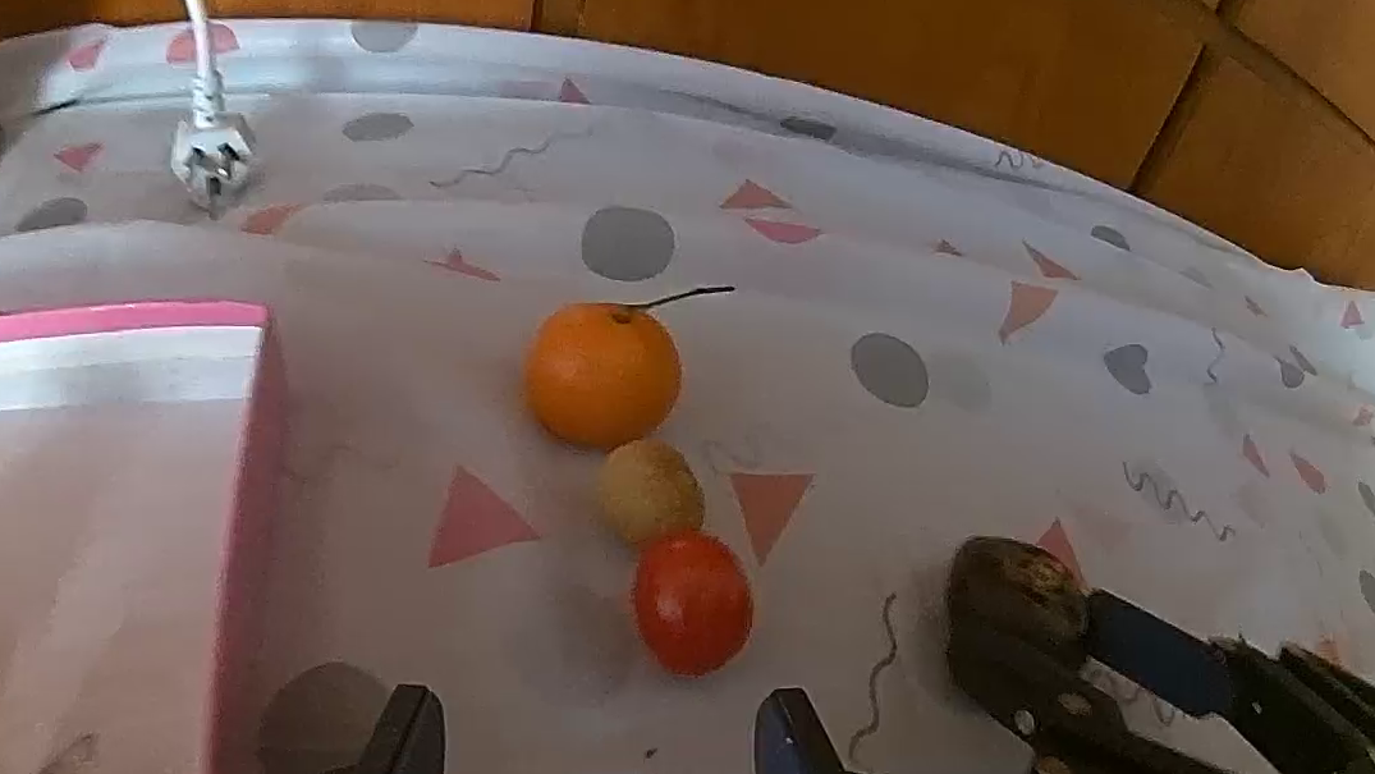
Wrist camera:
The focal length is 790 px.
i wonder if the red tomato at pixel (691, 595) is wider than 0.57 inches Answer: Yep
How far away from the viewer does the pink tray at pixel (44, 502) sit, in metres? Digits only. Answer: 0.161
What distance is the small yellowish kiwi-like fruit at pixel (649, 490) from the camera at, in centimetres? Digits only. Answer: 17.7
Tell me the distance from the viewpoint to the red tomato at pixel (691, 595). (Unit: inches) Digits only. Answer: 6.2
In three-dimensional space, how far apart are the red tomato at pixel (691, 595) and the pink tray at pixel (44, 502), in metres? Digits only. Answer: 0.158
